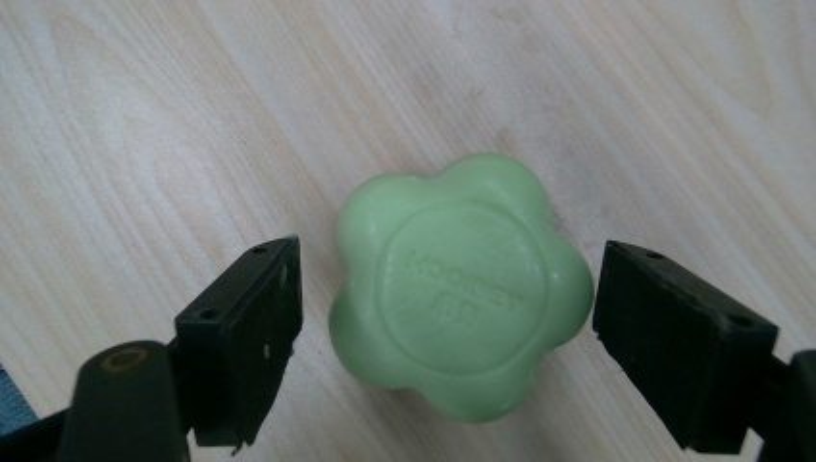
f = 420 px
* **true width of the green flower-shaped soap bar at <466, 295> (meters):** 0.056
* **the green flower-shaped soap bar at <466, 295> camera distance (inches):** 3.7
